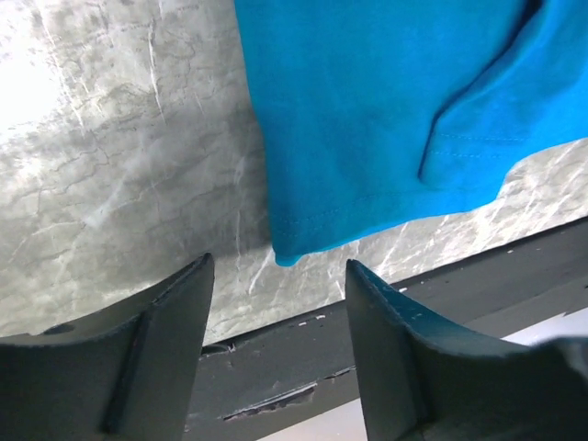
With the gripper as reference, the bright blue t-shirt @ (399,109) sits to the right.
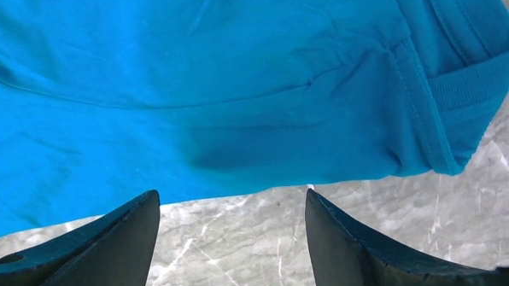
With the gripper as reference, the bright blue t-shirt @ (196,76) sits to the left.
